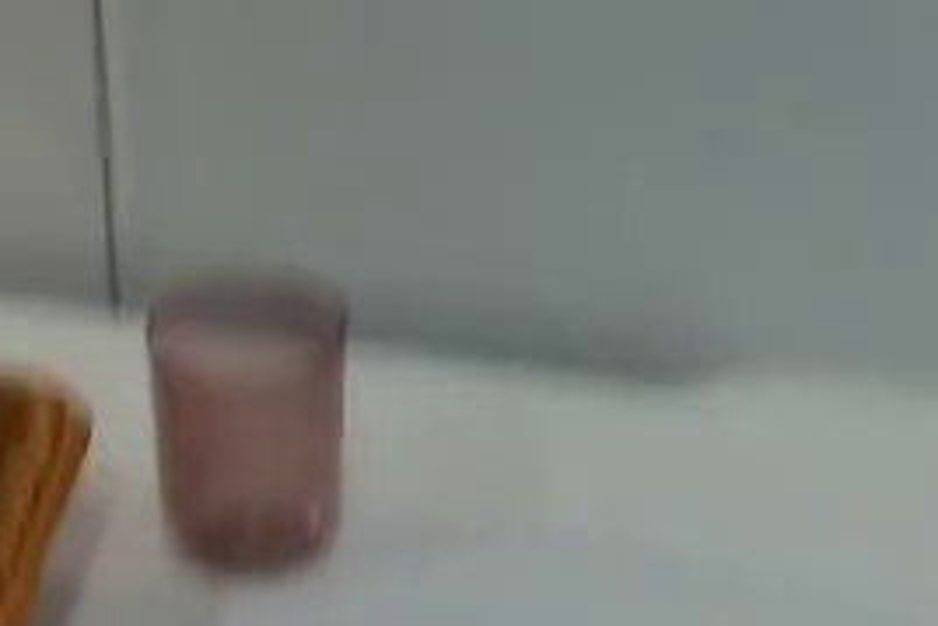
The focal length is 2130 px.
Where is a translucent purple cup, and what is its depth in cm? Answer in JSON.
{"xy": [250, 347], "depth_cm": 75.4}
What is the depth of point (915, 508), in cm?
82.4
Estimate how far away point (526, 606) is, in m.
0.749
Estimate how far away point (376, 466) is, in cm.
82.2
